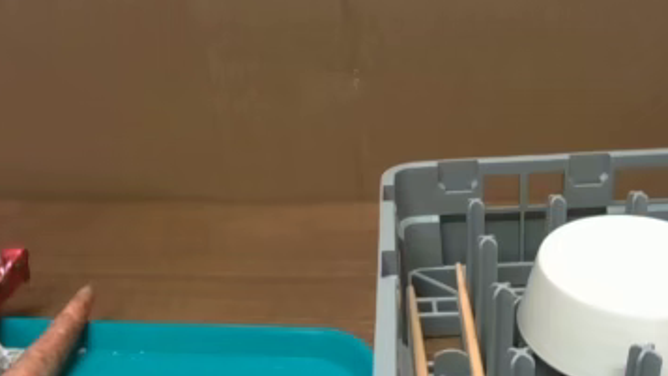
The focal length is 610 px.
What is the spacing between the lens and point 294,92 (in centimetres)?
61.3

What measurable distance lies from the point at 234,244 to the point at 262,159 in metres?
0.112

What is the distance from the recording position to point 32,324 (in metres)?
0.452

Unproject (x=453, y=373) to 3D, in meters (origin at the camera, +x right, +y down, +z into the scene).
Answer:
(0.069, 0.107, 0.341)

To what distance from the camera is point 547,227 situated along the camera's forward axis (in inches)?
16.95

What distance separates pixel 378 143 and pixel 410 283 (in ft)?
0.691

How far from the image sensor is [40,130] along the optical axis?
70.2 cm

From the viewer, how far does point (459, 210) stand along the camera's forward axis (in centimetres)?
44.1

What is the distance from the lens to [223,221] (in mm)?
628

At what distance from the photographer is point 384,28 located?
1.868ft

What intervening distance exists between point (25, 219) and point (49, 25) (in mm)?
209

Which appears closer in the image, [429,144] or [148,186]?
[429,144]

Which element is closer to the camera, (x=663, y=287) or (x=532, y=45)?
(x=663, y=287)

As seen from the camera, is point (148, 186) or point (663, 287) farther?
point (148, 186)

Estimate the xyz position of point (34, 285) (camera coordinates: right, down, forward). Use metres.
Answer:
(-0.259, 0.085, 0.541)

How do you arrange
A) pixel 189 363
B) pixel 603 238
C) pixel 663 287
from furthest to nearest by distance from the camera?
1. pixel 189 363
2. pixel 603 238
3. pixel 663 287

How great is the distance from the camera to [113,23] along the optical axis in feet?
2.072

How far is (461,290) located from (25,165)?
55.3cm

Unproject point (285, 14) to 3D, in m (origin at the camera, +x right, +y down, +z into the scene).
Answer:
(-0.044, -0.163, 0.586)

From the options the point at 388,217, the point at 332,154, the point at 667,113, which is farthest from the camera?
the point at 332,154

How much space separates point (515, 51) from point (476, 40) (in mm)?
37

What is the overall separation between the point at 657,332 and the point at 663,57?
347 mm

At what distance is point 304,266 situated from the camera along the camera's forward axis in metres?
0.520
